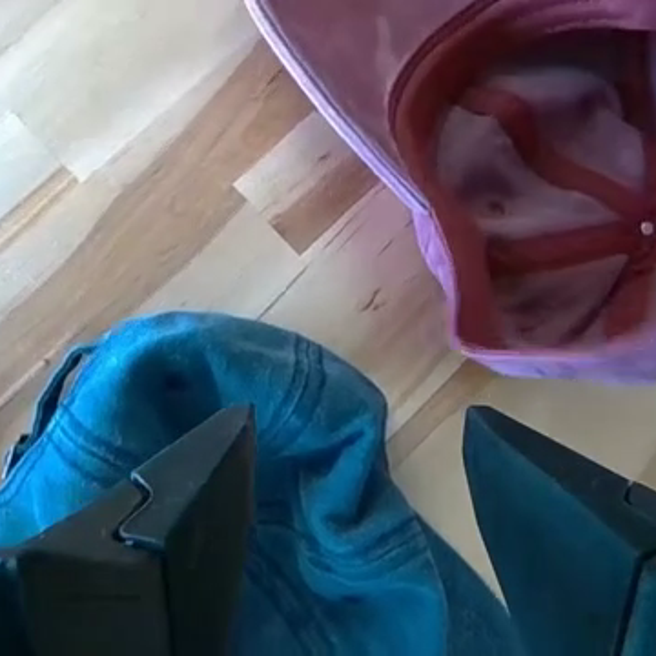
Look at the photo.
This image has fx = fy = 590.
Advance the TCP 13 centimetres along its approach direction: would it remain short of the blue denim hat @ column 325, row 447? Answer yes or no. No.
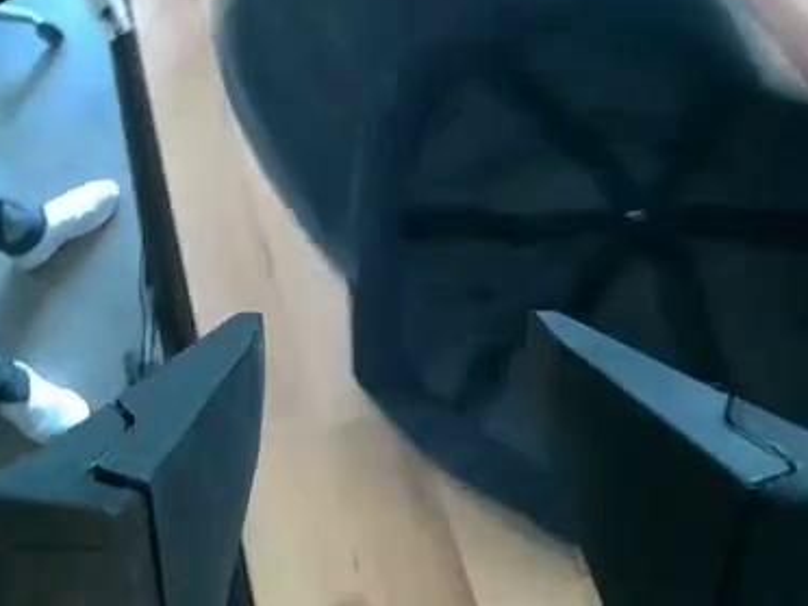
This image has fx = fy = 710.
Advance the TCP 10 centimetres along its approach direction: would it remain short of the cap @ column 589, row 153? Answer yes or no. Yes.
